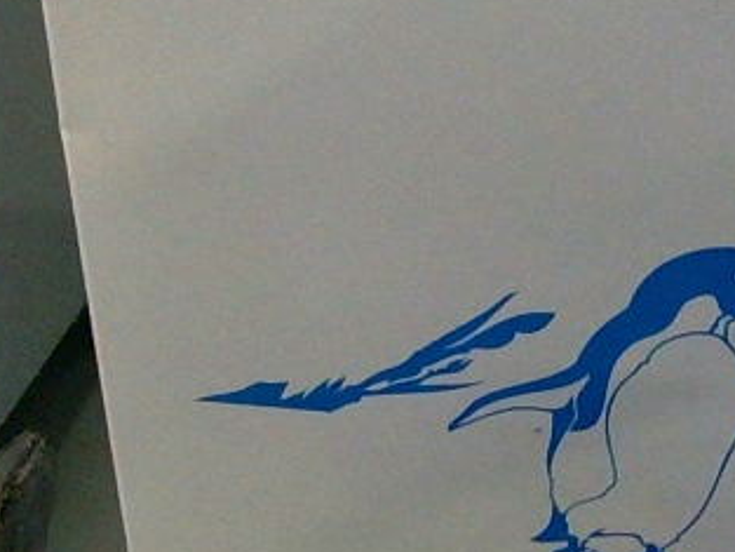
Along the camera's viewing axis, the spot at pixel (99,266) is 29 centimetres out.
From the lens, the spot at pixel (400,151) is about 25 centimetres away.
When the spot at pixel (252,419) and the spot at pixel (189,118) are compared by distance to the camera, the closer is the spot at pixel (189,118).
Depth-wise, of the spot at pixel (724,45) and the spot at pixel (564,440), the nearer is the spot at pixel (724,45).
From the viewpoint of this photo, the spot at pixel (515,423) is 30 centimetres away.
A straight line from the spot at pixel (189,118) to the spot at pixel (515,423) would be 14 centimetres long.
